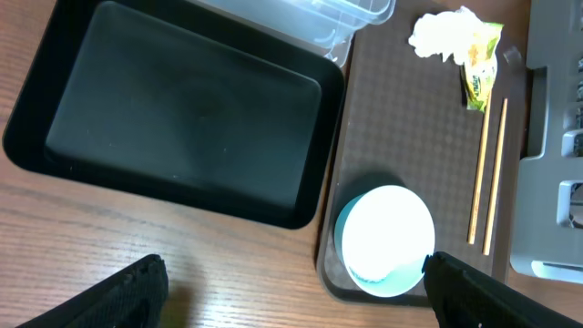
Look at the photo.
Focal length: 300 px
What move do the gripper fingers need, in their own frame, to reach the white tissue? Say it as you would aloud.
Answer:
right twenty centimetres; up six centimetres; forward thirty-six centimetres
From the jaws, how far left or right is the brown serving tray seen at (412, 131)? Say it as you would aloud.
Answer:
right sixteen centimetres
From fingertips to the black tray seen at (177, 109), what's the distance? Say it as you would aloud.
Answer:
twenty-six centimetres
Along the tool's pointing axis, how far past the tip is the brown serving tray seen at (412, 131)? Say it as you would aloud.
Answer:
thirty-one centimetres
